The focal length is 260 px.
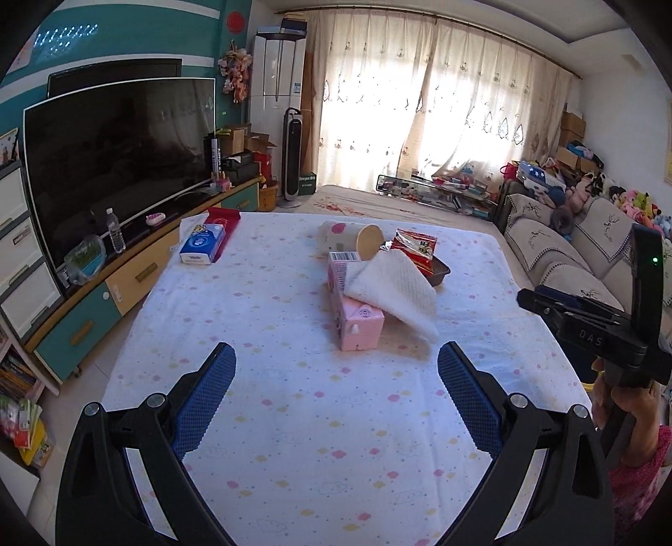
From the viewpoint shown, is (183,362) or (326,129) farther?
(326,129)

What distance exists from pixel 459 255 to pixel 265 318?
1.199 feet

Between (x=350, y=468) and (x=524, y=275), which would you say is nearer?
(x=350, y=468)

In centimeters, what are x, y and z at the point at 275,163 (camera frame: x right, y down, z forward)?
(-56.9, -110.2, 230.7)

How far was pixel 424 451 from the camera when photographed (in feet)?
0.582

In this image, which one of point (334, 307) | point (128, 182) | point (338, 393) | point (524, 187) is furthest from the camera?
point (524, 187)

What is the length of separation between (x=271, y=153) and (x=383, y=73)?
147.8cm

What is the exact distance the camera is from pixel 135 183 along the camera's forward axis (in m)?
1.154

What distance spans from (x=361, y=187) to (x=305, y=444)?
2888 millimetres

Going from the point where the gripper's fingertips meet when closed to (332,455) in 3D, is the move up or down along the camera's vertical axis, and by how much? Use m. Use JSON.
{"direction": "down", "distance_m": 0.111}

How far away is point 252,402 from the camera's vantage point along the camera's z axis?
0.207 m

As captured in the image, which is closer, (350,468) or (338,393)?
(350,468)

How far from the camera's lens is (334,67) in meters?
2.121

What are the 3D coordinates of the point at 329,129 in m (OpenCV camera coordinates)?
(-0.048, -1.631, 2.549)

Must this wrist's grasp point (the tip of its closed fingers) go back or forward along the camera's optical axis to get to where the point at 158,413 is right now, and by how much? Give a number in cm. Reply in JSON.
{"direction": "back", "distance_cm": 7.4}

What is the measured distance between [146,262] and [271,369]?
129.3 centimetres

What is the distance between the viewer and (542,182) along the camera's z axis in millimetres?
1653

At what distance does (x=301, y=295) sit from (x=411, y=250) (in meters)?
0.159

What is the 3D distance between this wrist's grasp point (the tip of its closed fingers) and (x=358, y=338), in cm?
12.8

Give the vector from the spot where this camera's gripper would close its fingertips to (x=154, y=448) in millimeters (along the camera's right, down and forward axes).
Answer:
(-46, 9, -87)

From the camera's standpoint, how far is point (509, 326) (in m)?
0.308

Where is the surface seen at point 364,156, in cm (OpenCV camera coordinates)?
(33.7, -133.3, 262.7)

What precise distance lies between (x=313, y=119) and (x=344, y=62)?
778 millimetres

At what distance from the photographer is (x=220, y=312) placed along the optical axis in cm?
29.2

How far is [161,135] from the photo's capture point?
1.200 meters

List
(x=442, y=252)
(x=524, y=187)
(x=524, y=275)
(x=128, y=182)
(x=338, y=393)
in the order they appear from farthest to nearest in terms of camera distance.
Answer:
1. (x=524, y=187)
2. (x=524, y=275)
3. (x=128, y=182)
4. (x=442, y=252)
5. (x=338, y=393)

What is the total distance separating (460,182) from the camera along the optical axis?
237.5 centimetres
